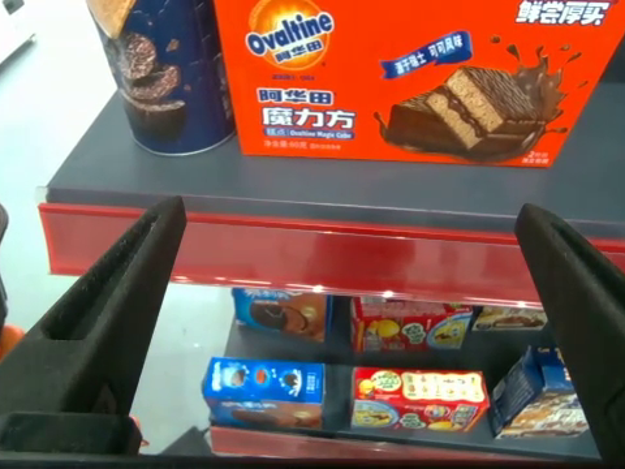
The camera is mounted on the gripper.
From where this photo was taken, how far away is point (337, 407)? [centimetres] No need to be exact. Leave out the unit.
52
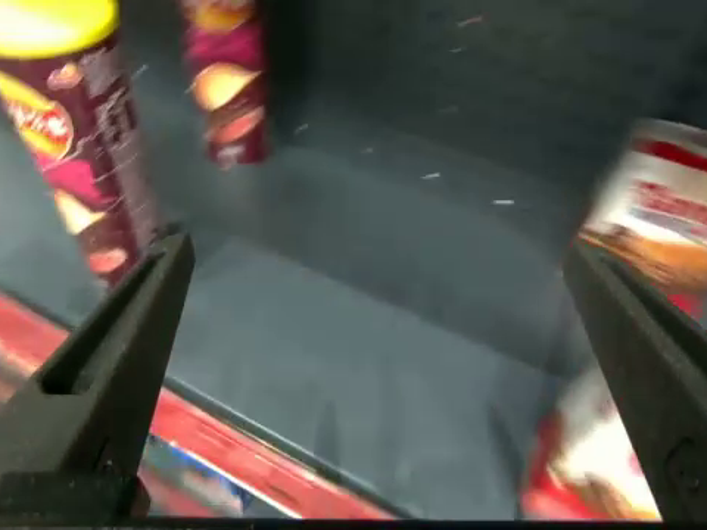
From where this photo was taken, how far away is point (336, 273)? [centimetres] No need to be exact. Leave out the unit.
40
